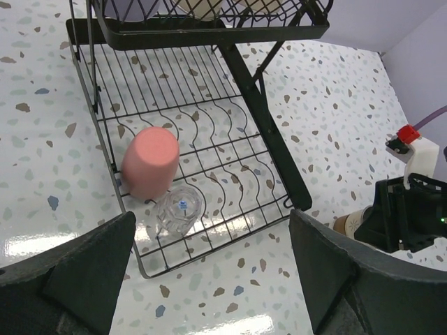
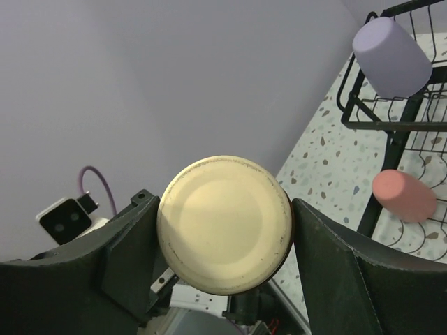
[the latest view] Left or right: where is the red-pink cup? right
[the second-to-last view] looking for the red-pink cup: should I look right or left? left
